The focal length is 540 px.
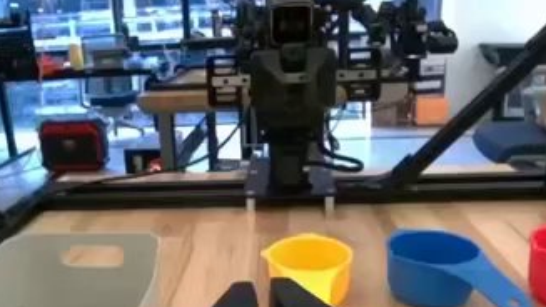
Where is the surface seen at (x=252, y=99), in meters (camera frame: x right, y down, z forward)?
(-0.023, -0.056, 0.583)

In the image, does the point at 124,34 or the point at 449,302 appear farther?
the point at 124,34

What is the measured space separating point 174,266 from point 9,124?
450.5 cm

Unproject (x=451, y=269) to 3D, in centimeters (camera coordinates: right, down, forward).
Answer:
(14.3, 9.5, 45.0)

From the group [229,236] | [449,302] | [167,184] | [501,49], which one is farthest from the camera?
[501,49]

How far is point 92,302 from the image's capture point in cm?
45.8

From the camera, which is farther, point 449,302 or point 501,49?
point 501,49

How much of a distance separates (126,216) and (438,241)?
0.416 meters

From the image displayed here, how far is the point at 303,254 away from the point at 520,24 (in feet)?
15.692

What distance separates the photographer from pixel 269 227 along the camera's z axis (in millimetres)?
647

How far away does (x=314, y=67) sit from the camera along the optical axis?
22.48 inches

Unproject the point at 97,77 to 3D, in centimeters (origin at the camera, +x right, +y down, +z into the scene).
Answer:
(-148.6, -64.1, 450.5)

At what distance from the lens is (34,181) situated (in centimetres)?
394.1

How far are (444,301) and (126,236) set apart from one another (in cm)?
27.5

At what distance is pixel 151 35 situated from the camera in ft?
15.156

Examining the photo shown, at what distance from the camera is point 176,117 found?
2356 mm

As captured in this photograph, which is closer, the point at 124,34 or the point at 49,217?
the point at 49,217

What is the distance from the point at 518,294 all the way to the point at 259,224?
31.2 cm

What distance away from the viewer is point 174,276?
20.57 inches

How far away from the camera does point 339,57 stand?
1.992ft

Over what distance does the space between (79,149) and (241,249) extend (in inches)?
141.59

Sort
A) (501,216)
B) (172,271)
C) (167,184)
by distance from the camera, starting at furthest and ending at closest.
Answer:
(167,184) → (501,216) → (172,271)

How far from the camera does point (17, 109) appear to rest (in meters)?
4.630
